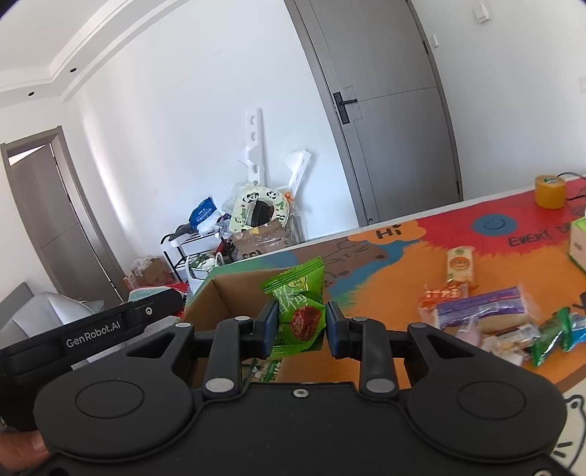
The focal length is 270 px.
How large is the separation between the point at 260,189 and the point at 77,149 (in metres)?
2.04

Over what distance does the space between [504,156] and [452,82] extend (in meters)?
0.63

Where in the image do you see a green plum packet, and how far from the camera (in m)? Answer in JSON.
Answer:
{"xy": [299, 308], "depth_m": 0.135}

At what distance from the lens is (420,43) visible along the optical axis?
1375 millimetres

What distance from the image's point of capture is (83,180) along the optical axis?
78.33 inches

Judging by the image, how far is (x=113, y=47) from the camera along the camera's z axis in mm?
1475

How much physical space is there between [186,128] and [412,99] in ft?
5.43

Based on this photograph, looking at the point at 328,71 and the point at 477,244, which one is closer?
the point at 477,244

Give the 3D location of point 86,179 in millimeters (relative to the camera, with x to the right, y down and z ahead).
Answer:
(-2081, -611, 2016)

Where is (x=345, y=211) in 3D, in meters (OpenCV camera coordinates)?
(0.325, -0.227, 1.987)

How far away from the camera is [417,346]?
0.247ft

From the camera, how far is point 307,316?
0.13 metres

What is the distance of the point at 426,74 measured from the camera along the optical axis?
4.829 feet

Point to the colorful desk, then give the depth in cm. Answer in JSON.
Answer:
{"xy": [403, 271], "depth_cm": 40.3}

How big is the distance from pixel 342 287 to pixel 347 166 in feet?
5.11

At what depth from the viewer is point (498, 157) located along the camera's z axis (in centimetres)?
110.2

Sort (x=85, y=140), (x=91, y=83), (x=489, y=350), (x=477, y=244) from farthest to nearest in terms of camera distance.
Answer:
1. (x=85, y=140)
2. (x=91, y=83)
3. (x=477, y=244)
4. (x=489, y=350)

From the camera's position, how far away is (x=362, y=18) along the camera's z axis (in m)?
1.36

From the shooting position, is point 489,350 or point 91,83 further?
point 91,83
